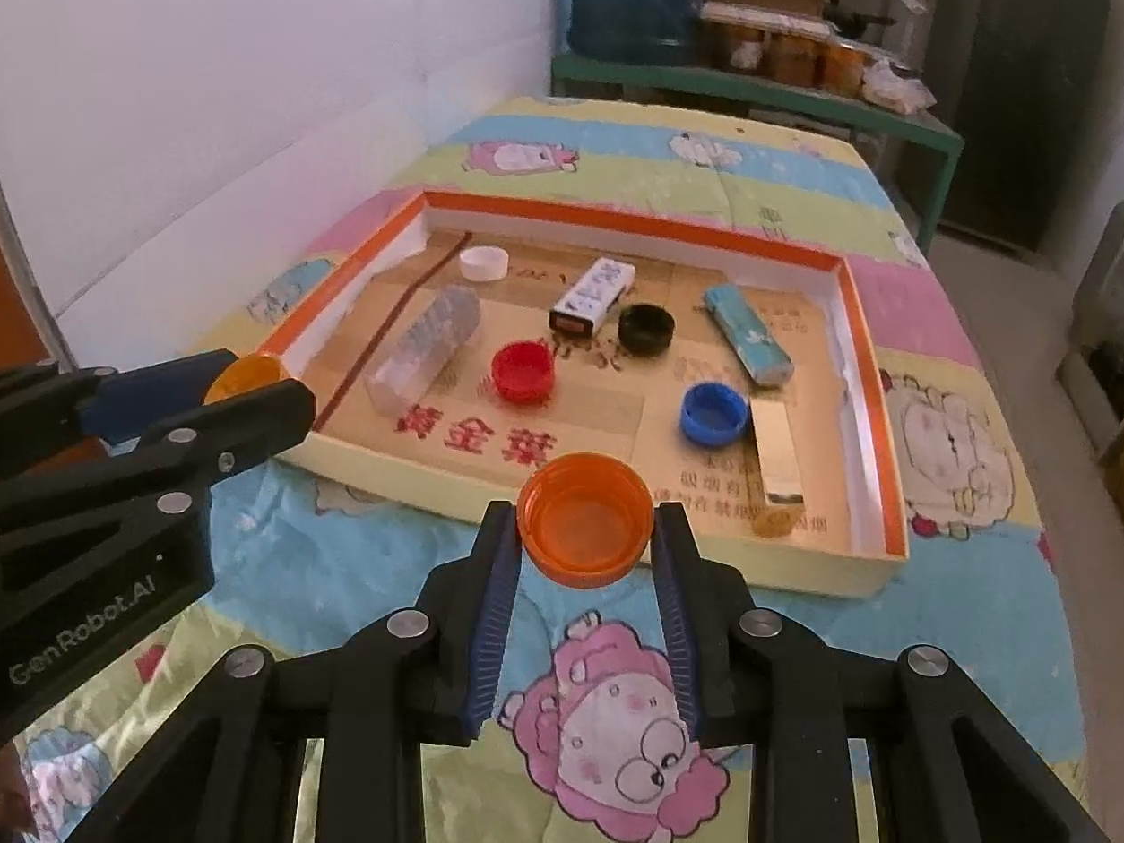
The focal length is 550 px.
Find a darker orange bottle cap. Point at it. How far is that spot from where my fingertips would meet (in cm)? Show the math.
Where the fingertips would meet: pixel (594, 525), depth ≈ 12.9 cm
Darker orange bottle cap: pixel (587, 519), depth ≈ 12.2 cm
Forward = object depth - fingertip depth = 12.2 - 12.9 = -0.7 cm
Right of the fingertips ≈ -0.2 cm
Down from the fingertips ≈ -0.4 cm
Distance = sqrt(forward^2 + right^2 + down^2) = sqrt((-0.7)^2 + (-0.2)^2 + (-0.4)^2) = 0.8 cm
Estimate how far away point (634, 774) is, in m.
0.144
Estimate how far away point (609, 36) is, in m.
0.915
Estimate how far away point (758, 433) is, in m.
0.233
